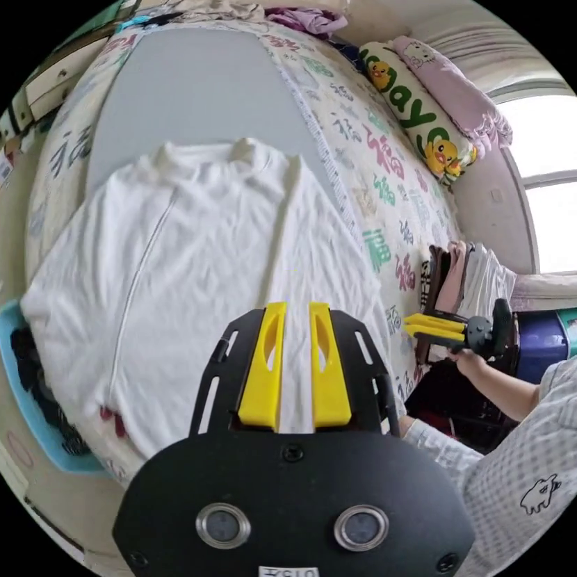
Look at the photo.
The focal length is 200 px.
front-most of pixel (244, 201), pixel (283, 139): pixel (244, 201)
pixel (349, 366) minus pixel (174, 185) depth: -14.1 cm
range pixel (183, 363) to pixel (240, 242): 17.5 cm
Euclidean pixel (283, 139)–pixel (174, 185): 23.5 cm
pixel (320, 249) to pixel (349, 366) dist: 26.9 cm
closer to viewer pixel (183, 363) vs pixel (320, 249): pixel (183, 363)
